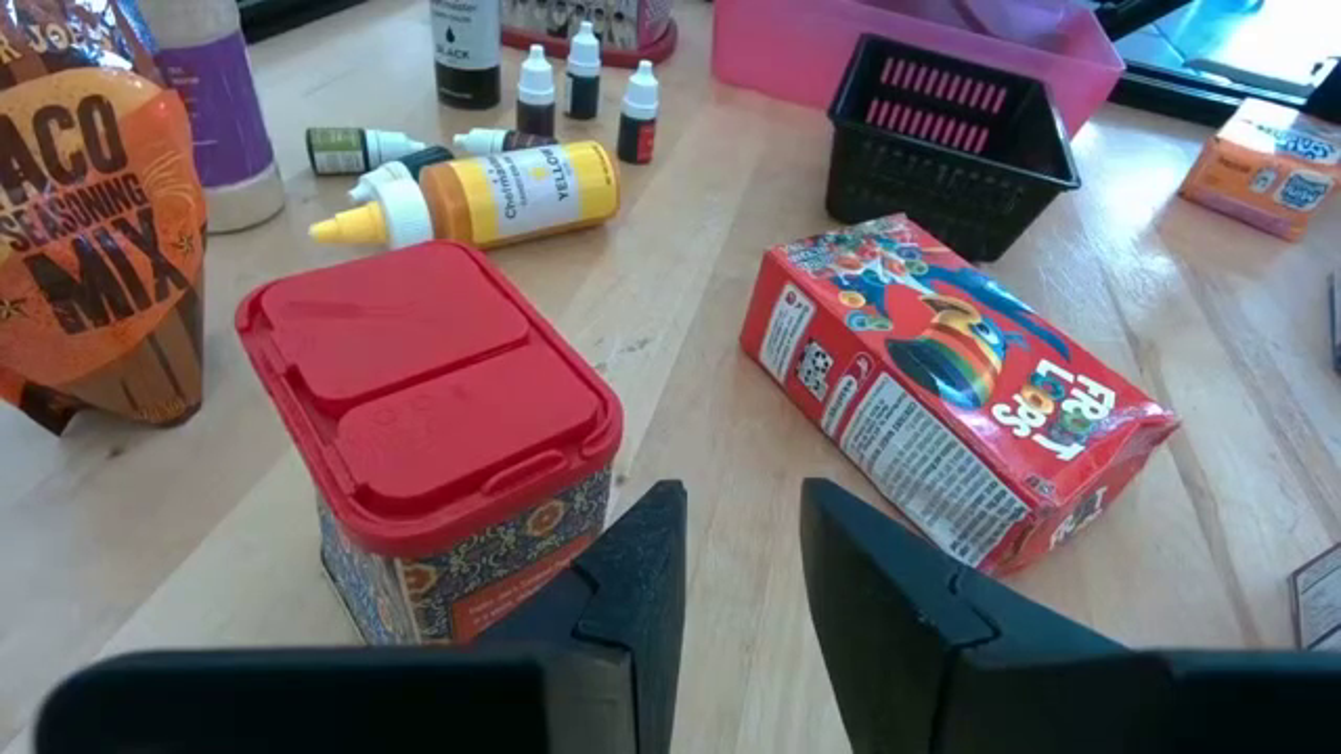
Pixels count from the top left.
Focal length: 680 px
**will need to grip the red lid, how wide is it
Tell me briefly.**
Just about 1.9 inches.

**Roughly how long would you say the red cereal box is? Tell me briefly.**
Approximately 5.0 inches.

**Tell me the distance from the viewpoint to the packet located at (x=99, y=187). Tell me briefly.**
About 6.3 inches.

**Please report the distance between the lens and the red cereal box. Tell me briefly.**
Maybe 7.3 inches.

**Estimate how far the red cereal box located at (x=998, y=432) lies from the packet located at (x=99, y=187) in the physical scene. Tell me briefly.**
Close to 9.3 inches.

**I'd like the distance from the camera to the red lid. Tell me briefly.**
The red lid sits about 4.4 inches away.

